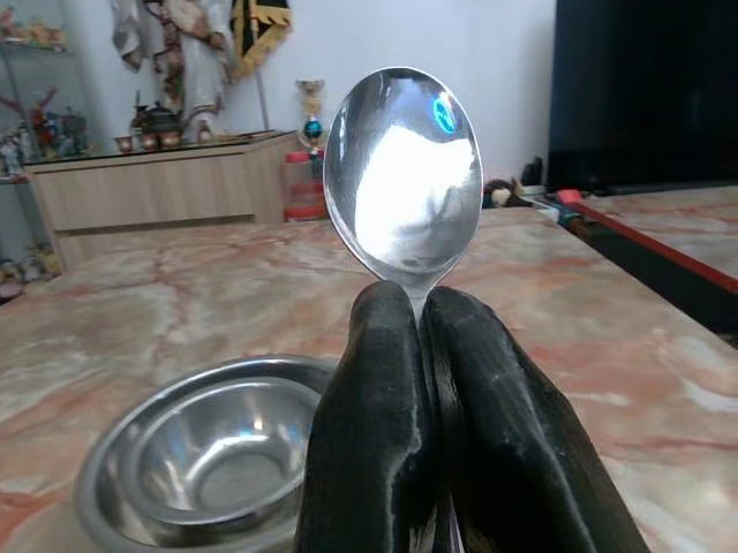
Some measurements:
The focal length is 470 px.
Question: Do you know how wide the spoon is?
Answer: 4.5 cm

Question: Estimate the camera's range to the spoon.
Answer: 11.9 cm

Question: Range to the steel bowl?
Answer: 28.5 cm

